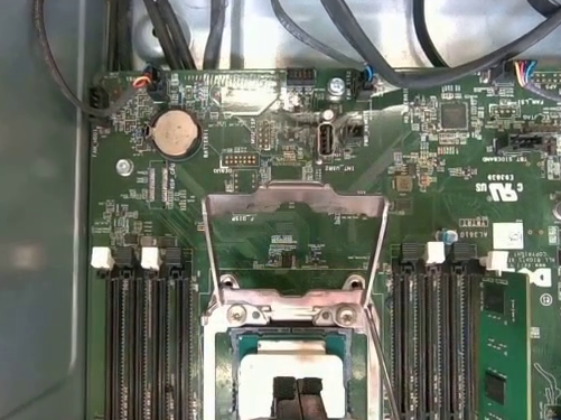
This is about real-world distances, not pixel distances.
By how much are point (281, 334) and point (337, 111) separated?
10.0 cm

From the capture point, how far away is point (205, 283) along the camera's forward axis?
0.634 feet

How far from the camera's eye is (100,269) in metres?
0.18

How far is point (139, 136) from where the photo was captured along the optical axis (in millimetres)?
199

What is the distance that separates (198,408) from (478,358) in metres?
0.12

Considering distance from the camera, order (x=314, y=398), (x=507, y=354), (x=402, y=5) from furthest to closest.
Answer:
(x=402, y=5), (x=507, y=354), (x=314, y=398)

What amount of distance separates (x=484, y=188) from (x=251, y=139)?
0.342 feet

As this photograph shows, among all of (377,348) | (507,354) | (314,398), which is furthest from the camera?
(377,348)

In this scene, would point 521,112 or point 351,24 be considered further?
point 521,112

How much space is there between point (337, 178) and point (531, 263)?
9.2 centimetres

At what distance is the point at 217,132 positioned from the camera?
0.653 feet

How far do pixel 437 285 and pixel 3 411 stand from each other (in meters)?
0.17

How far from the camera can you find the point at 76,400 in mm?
186

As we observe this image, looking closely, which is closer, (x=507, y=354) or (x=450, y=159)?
(x=507, y=354)

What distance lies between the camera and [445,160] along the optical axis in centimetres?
19.6

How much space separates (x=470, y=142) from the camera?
0.20m

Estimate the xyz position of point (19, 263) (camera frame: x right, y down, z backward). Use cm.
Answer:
(-9.0, 1.9, -15.0)

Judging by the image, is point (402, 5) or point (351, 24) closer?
point (351, 24)

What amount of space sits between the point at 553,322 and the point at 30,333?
21.0 cm

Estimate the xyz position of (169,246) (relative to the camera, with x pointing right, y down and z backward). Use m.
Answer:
(-0.045, 0.015, -0.178)

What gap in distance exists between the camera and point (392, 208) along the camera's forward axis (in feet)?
0.64

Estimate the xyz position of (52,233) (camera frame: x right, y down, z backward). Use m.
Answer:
(-0.089, 0.009, -0.171)

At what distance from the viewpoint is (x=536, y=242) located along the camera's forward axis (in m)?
0.19
